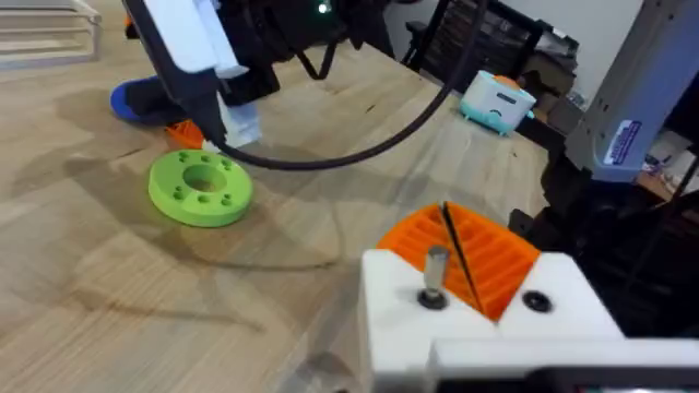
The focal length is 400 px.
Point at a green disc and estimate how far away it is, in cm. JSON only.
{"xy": [200, 185], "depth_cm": 37.3}
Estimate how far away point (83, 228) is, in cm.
29.3
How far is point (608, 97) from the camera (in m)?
0.36
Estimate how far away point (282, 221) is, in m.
0.38
